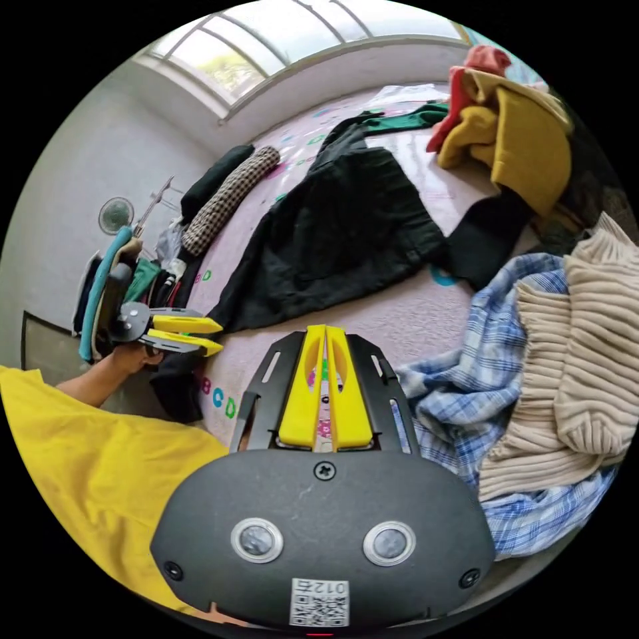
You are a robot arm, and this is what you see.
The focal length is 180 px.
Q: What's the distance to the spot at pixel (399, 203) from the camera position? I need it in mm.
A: 255 mm or so.
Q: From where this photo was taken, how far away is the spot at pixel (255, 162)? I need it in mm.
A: Estimated at 611 mm.
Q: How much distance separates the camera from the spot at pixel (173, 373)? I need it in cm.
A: 36.7 cm.
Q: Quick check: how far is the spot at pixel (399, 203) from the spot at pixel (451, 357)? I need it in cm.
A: Around 25.4 cm, point to point.
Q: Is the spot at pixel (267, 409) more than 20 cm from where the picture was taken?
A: no
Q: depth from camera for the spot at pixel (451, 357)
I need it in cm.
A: 20.3 cm from the camera.
